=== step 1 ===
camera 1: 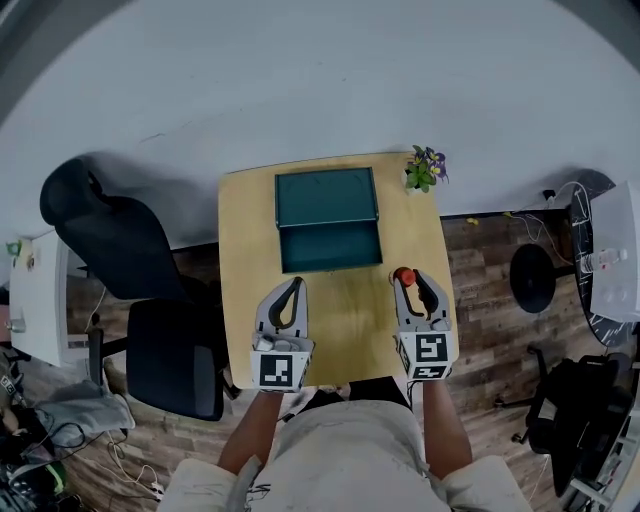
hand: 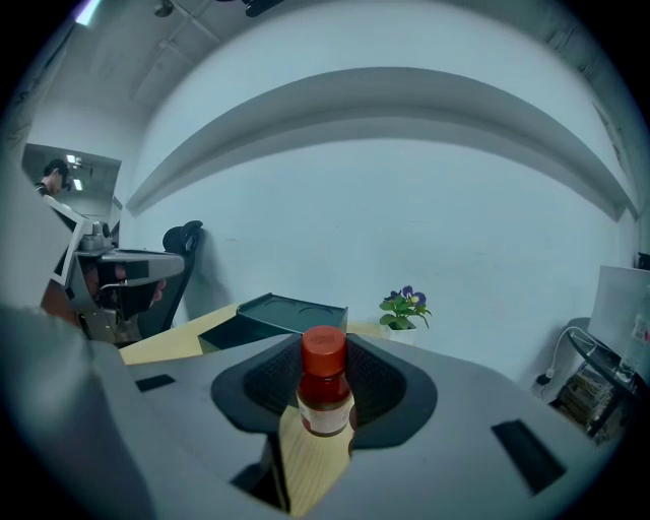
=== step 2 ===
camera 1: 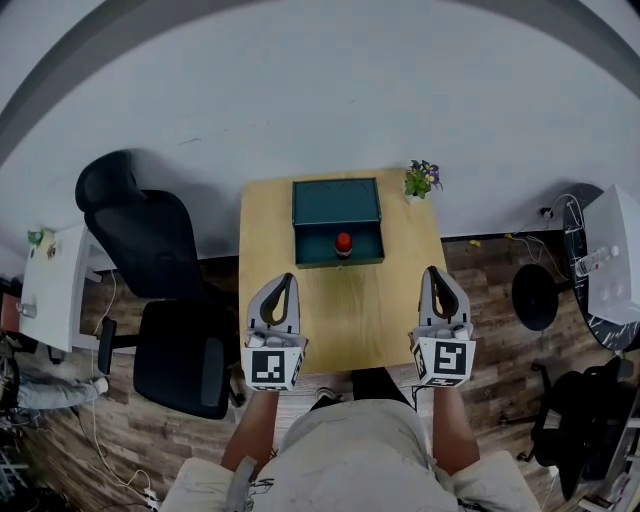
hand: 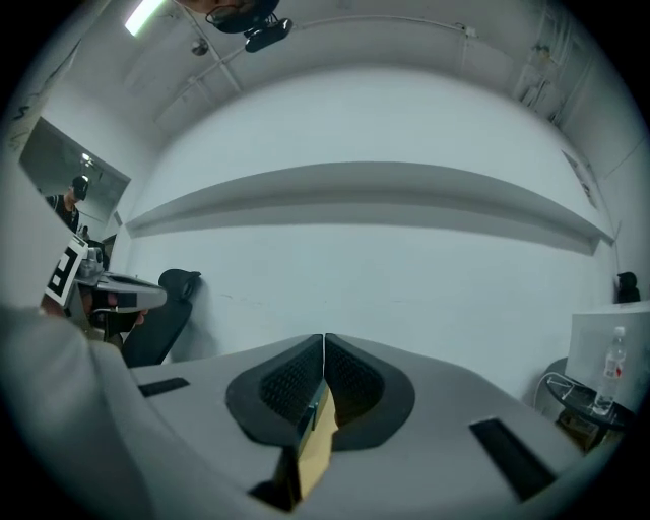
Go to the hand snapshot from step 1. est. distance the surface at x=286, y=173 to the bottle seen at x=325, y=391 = 602 mm
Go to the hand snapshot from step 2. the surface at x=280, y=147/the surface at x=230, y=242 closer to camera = the surface at x=280, y=147
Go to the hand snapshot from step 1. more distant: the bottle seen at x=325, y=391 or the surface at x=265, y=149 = the surface at x=265, y=149
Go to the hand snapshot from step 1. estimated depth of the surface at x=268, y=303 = 404 mm
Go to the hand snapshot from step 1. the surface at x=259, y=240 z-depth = 559 mm
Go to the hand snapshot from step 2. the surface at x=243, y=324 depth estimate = 581 mm
